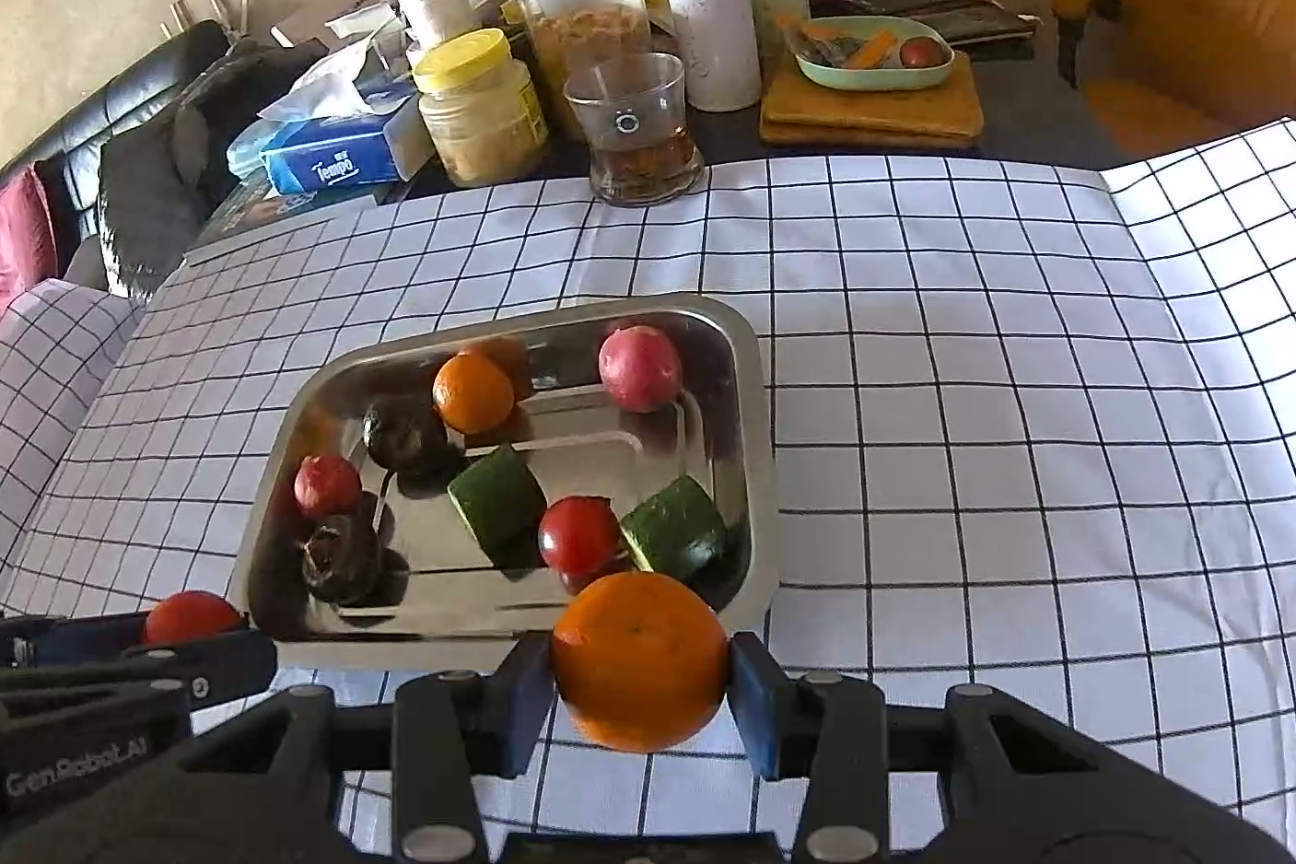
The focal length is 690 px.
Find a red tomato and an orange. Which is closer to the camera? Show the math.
Red tomato: at (578, 529), depth ≈ 27.9 cm
Orange: at (471, 388), depth ≈ 33.0 cm
Comparison: 27.9 < 33.0
Closer to the camera: red tomato
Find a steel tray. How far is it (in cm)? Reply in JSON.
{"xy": [445, 608], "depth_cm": 30.1}
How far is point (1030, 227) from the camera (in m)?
0.369
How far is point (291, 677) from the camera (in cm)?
29.3
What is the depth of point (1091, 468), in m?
0.274
